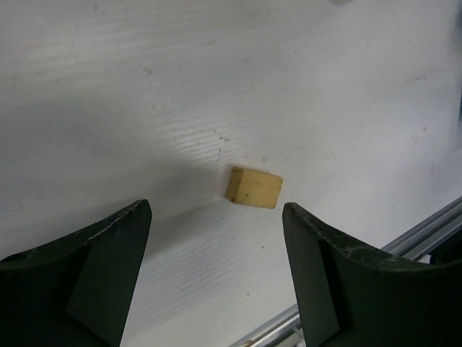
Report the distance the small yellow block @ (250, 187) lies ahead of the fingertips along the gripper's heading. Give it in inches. 0.9
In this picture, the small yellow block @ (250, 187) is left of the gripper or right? right
